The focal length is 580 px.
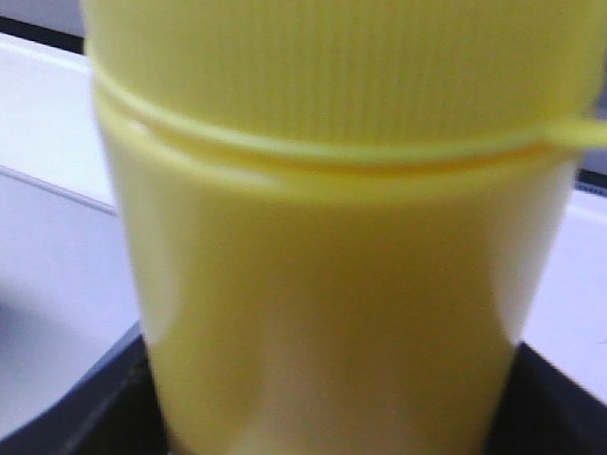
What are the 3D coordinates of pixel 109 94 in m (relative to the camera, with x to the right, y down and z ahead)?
(-0.020, -0.014, 0.062)

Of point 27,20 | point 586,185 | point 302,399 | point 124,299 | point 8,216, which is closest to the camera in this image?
point 302,399

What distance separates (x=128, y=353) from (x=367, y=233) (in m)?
0.052

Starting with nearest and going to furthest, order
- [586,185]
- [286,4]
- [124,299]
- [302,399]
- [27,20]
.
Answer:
[286,4] < [302,399] < [124,299] < [586,185] < [27,20]

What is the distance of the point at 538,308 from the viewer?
238 mm

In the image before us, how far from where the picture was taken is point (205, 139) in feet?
0.179

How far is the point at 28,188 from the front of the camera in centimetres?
23.4

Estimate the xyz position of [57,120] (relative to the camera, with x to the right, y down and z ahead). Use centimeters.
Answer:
(-14.8, -6.5, 35.5)

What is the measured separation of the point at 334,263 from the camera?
57 mm

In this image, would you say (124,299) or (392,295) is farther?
(124,299)

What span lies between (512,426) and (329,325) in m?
0.043

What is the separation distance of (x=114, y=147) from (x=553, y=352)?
20.1 centimetres

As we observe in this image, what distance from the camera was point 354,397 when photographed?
6.8 centimetres

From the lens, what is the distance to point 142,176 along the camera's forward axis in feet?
0.204

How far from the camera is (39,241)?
0.210m

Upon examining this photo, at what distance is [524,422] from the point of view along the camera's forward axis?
0.084 meters

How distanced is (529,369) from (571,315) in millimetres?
167

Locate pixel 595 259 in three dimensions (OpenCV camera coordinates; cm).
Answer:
(13.3, 1.4, 26.1)

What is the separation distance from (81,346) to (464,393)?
0.436 feet

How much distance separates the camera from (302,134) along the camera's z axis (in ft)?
0.167

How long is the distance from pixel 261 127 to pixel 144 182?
1.8 cm

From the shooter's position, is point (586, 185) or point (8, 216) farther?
point (586, 185)

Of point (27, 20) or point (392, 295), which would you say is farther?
point (27, 20)
